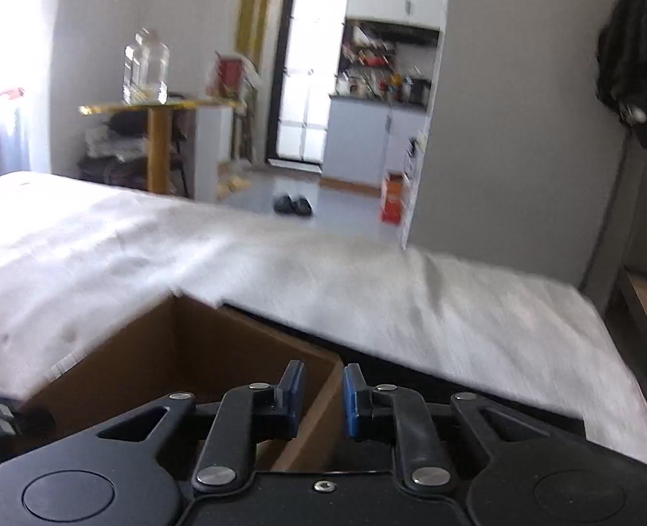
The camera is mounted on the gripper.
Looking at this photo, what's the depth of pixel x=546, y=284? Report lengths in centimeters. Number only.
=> 61
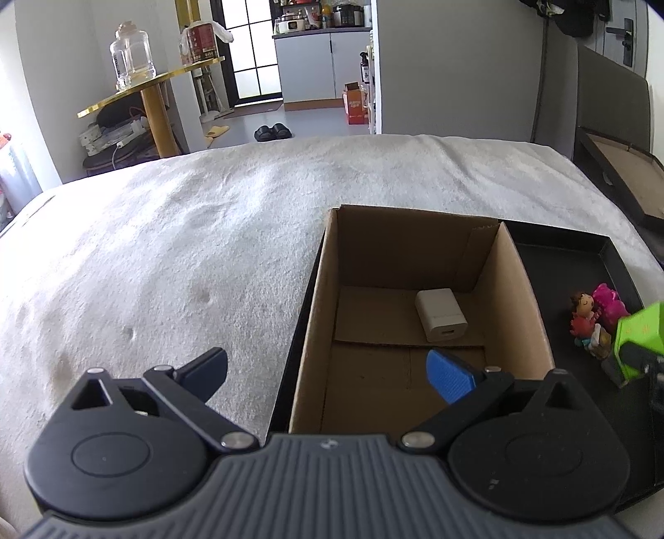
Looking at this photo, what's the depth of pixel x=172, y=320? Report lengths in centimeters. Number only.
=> 31
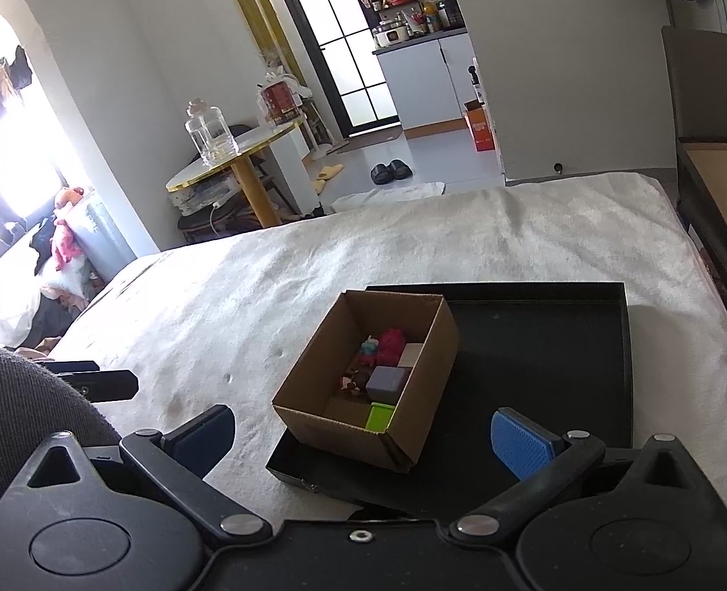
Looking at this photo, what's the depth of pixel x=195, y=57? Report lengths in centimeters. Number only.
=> 170
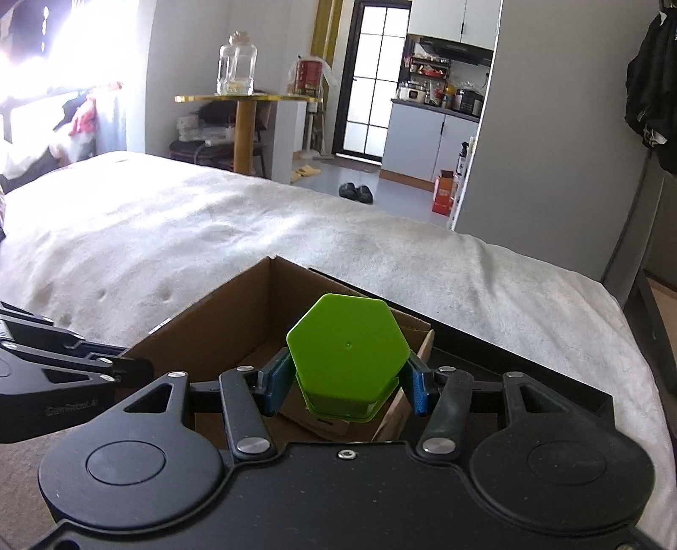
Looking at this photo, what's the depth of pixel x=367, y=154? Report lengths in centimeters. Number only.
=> 318
